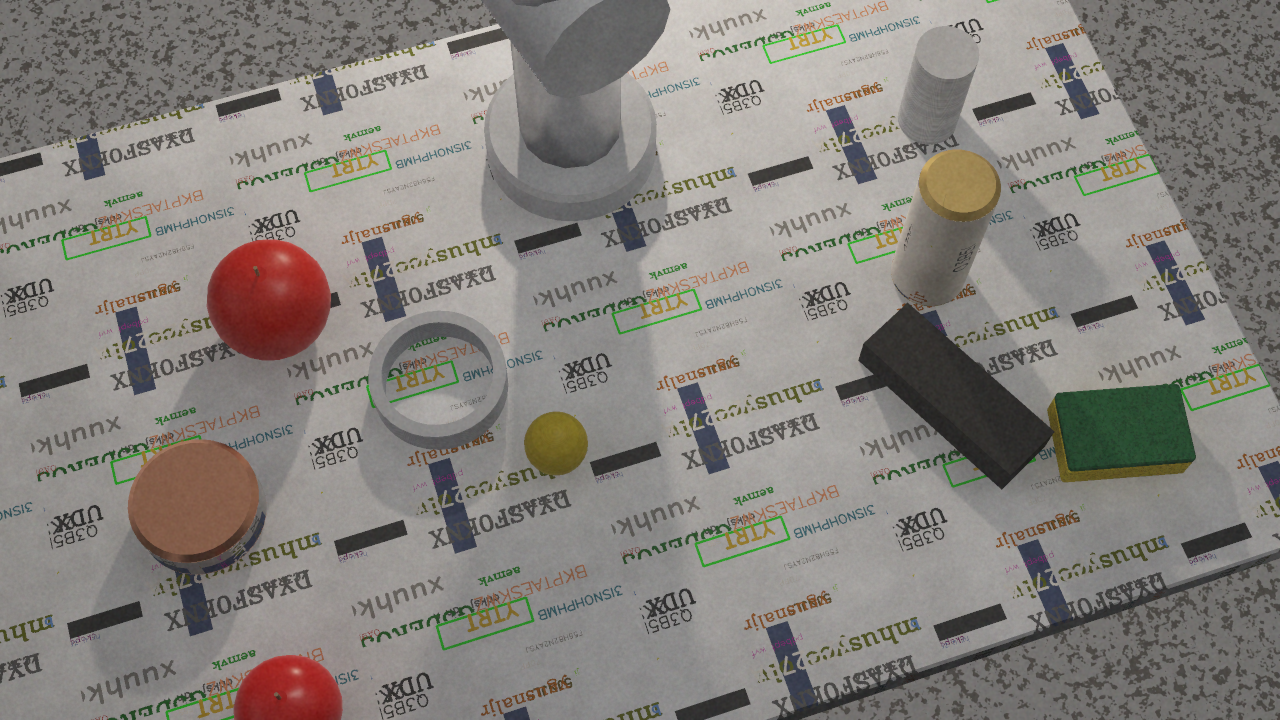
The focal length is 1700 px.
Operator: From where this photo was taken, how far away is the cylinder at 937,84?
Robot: 118.8 centimetres
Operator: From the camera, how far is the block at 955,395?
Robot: 114.7 centimetres
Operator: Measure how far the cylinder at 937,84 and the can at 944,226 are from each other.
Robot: 14.1 centimetres
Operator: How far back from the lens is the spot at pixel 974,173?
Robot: 109.6 centimetres
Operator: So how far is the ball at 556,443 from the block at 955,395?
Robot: 27.1 centimetres
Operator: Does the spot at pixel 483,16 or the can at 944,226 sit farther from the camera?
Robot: the spot at pixel 483,16
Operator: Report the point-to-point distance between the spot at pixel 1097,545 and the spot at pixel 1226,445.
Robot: 12.0 centimetres
